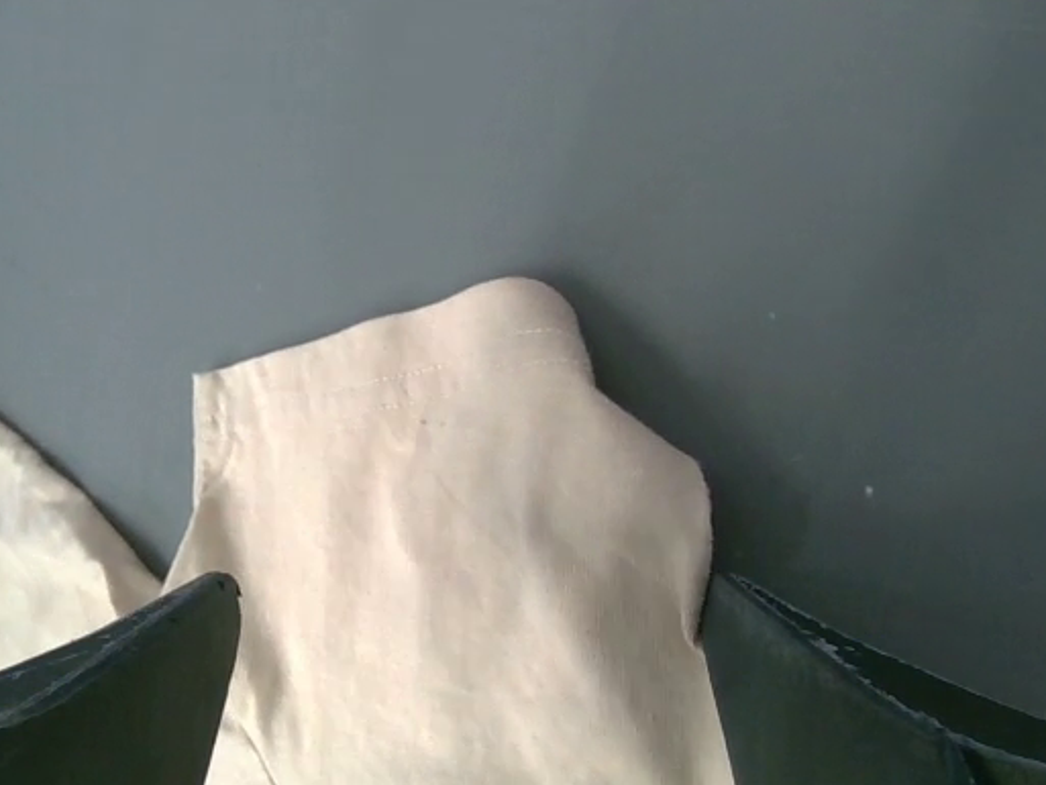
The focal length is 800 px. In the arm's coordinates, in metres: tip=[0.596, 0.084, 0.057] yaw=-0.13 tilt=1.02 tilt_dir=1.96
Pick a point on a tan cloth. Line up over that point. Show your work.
Tan cloth: pixel (463, 547)
Going straight down, the gripper lands at: (556, 572)
Offset right in the picture ≈ -0.027 m
Offset up in the picture ≈ 0.004 m
Picture right, in the arm's axes = (cos(yaw), sin(yaw)) = (cos(-0.13), sin(-0.13)) = (0.992, -0.130)
Picture up, in the arm's axes = (-sin(yaw), cos(yaw)) = (0.130, 0.992)
Move = offset right × picture right + offset up × picture up = -0.027 × (0.992, -0.130) + 0.004 × (0.130, 0.992) = (-0.026, 0.007) m
Target = tip + move = (0.596, 0.084) + (-0.026, 0.007) = (0.570, 0.091) m
Distance to move = √((-0.026)² + 0.007²) = 0.027 m
Lined up to begin with (within 0.02 m)? 0.027 ≥ 0.02, so no
